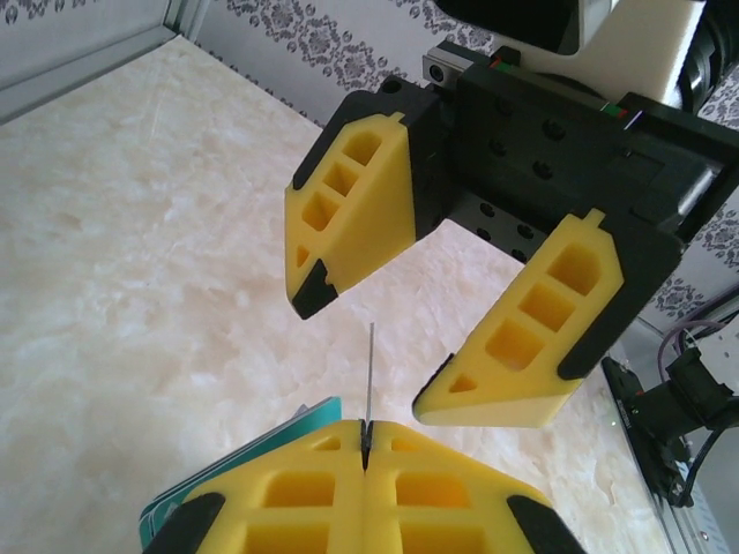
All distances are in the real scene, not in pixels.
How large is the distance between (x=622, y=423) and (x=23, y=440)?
619 millimetres

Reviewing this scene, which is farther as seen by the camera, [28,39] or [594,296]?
[28,39]

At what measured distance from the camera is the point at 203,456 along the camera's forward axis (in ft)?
0.866

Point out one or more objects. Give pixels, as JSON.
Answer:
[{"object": "held card", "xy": [370, 369]}]

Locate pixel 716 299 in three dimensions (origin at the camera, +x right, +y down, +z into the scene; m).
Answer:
(0.641, 0.034, 0.812)

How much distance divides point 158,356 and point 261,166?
10.39 inches

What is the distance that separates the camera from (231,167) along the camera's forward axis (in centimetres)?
45.8

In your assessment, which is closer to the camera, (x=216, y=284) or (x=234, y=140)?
(x=216, y=284)

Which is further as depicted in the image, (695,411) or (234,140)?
(695,411)

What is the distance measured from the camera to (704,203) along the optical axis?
0.385 feet

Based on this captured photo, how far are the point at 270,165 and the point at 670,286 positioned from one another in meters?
0.741

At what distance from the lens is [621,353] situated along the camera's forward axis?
708 millimetres

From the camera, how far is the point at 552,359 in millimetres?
102

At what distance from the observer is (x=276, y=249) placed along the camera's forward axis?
1.362 ft

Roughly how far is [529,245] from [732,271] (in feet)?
2.777

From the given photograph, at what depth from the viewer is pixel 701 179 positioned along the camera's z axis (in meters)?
0.104

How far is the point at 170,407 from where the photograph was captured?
27.1 cm

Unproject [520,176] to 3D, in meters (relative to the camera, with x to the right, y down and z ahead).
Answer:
(0.051, -0.033, 0.145)
